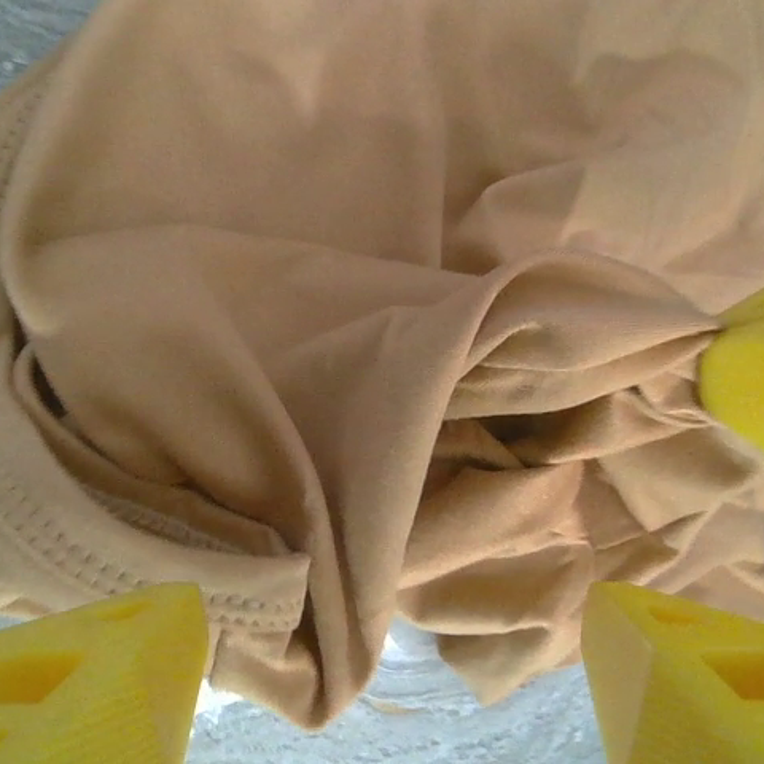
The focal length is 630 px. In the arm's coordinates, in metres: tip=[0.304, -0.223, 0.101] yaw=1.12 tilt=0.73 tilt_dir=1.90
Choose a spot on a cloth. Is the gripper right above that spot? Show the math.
Cloth: at (307, 306)
Where the gripper would land: (314, 576)
Offset right in the image ≈ 0.011 m
Offset up in the image ≈ 0.055 m
Image right, in the arm's axes = (cos(yaw), sin(yaw)) = (cos(1.12), sin(1.12)) = (0.436, 0.900)
Image up, in the arm's axes = (-sin(yaw), cos(yaw)) = (-0.900, 0.436)
Move = offset right * image right + offset up * image up = 0.011 * (0.436, 0.900) + 0.055 * (-0.900, 0.436) = (-0.045, 0.034) m
Target = tip + move = (0.304, -0.223) + (-0.045, 0.034) = (0.259, -0.189) m
Length of the move = sqrt((-0.045)^2 + 0.034^2) = 0.056 m
Lined up (within 0.02 m)? 0.056 >= 0.02, so no
